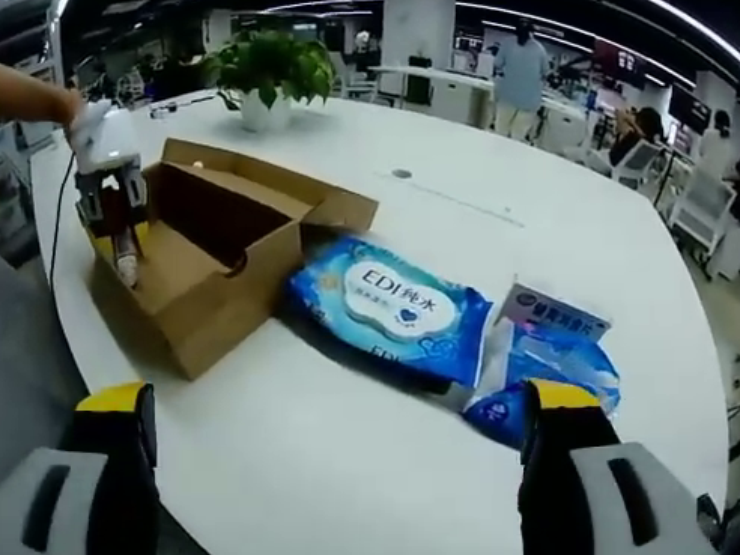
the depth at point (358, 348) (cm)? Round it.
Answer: 26 centimeters
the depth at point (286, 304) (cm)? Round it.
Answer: 32 centimeters
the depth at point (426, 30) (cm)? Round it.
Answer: 413 centimeters
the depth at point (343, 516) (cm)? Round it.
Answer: 17 centimeters
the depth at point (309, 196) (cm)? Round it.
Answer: 45 centimeters
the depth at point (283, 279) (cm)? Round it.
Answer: 29 centimeters
